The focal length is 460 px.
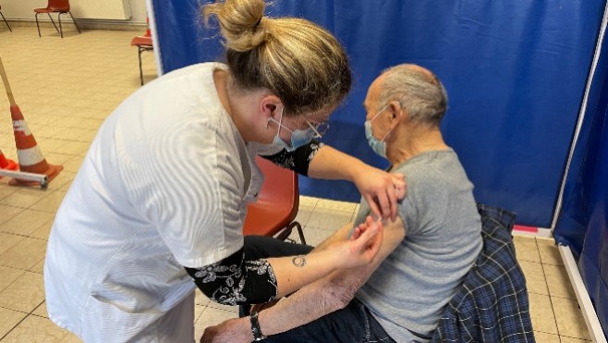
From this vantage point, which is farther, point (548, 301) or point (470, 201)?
point (548, 301)

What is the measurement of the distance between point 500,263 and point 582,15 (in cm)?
144

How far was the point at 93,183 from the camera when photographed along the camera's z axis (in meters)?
0.91

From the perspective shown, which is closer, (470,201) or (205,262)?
(205,262)

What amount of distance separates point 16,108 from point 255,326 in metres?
2.83

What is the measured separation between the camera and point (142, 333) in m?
1.10

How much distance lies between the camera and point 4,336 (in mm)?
1977

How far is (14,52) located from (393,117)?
24.4ft

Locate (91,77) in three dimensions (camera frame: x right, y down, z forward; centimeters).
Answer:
(-257, -114, 552)

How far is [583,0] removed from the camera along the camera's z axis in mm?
1936

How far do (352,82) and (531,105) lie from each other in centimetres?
157

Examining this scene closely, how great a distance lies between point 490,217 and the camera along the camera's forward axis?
120 cm

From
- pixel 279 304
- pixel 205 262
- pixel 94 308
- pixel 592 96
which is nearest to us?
pixel 205 262

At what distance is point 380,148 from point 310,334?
56 centimetres

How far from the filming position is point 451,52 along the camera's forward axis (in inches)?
84.7

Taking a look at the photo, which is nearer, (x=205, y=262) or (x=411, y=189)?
(x=205, y=262)

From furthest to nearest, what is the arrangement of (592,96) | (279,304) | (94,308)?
(592,96), (279,304), (94,308)

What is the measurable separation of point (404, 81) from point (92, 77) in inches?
206

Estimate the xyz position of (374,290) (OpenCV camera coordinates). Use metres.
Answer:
(0.19, 0.32, 1.23)

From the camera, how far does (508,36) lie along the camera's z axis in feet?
6.75

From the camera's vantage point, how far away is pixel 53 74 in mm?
5680

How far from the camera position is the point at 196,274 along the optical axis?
33.1 inches

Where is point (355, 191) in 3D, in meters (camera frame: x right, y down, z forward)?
(0.31, 0.12, 2.76)
